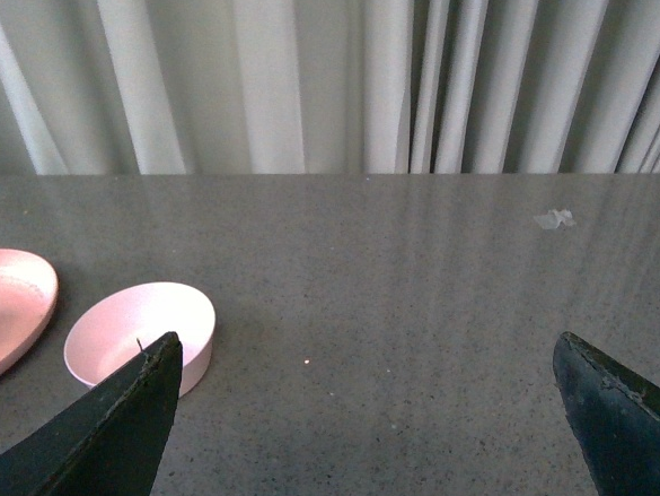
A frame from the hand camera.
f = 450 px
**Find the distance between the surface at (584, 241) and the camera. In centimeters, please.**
It's roughly 56.5 centimeters from the lens.

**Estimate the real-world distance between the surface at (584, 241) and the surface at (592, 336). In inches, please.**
Approximately 7.2 inches.

